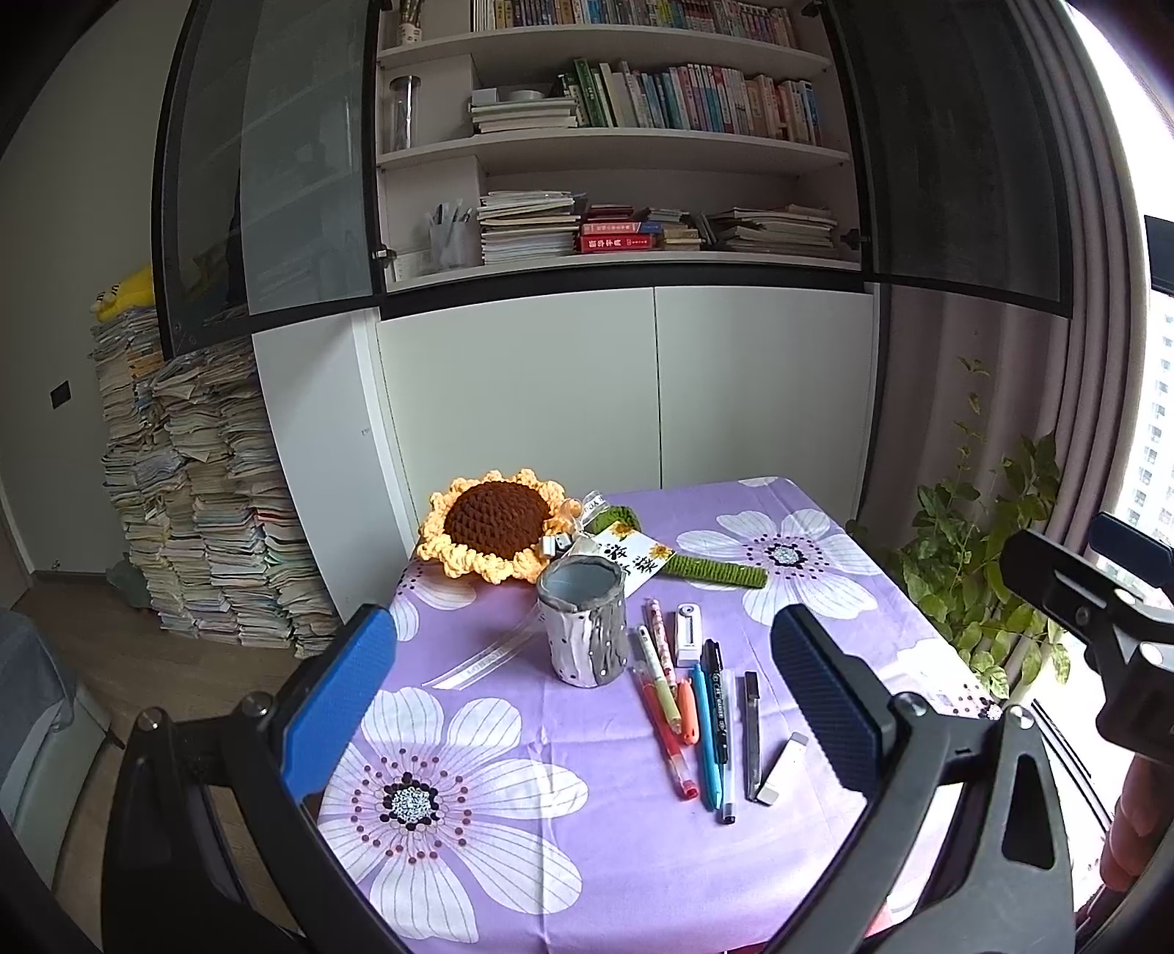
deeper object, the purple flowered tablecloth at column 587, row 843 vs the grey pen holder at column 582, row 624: grey pen holder
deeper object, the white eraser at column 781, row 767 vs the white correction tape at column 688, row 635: white correction tape
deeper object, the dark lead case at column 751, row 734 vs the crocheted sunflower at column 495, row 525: crocheted sunflower
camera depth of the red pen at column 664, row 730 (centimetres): 31.5
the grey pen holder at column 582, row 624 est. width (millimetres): 67
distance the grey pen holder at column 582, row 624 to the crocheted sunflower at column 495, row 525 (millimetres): 217
